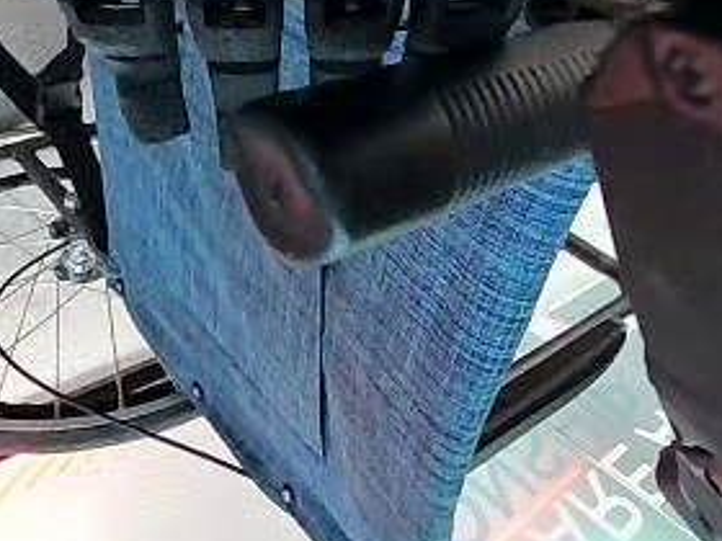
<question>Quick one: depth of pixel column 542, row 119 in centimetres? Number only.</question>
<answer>13.3</answer>
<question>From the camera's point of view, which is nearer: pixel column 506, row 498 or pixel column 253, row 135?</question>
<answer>pixel column 253, row 135</answer>
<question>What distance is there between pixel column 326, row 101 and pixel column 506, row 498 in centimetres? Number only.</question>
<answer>135.6</answer>
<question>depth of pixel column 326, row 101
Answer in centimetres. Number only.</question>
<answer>12.8</answer>
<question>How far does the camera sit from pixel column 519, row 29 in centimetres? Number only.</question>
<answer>13.9</answer>
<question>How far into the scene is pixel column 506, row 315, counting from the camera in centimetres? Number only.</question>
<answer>23.6</answer>
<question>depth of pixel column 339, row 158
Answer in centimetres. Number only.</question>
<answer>12.5</answer>
